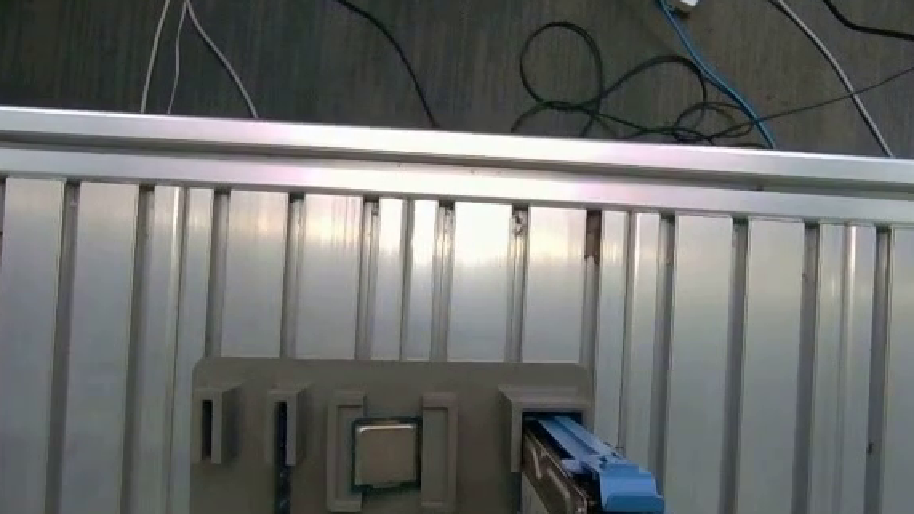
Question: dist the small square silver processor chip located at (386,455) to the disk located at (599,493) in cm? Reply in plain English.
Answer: The distance is about 15.6 cm.

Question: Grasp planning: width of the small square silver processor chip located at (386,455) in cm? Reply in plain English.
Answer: Roughly 3.2 cm.

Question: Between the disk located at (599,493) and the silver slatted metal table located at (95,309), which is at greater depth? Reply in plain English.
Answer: The silver slatted metal table is more distant.

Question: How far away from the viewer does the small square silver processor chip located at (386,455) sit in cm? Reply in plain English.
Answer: Maybe 31.9 cm.

